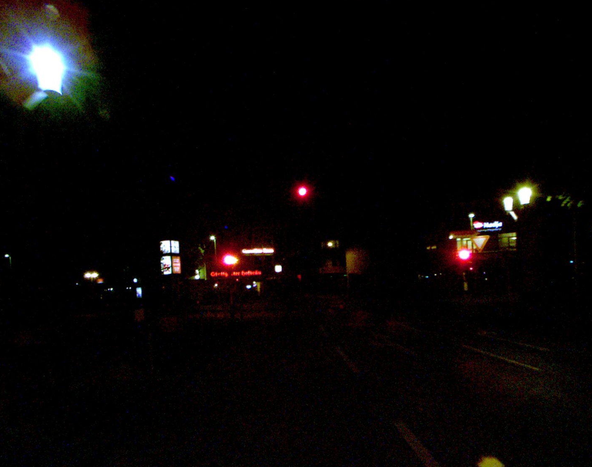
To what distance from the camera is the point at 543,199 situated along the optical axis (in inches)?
1573

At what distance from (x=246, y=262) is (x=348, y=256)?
17.5 metres

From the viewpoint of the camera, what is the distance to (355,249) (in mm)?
59827

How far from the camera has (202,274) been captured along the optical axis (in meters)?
52.1

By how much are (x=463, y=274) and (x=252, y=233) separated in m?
28.7

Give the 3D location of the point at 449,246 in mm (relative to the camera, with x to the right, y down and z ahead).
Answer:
(16791, 1461, 42083)

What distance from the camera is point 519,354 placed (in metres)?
8.20

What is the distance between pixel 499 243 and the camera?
40716 millimetres

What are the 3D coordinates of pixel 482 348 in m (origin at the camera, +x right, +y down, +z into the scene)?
(4.64, 2.88, 9.24)

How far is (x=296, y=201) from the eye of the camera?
1896 cm

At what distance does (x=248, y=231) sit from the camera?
5454 cm

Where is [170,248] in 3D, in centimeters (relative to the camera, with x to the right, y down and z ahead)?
(-866, 111, 2633)

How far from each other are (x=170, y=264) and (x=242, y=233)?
92.4 feet

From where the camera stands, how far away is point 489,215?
136 ft

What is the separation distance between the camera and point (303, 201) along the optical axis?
19.0 meters
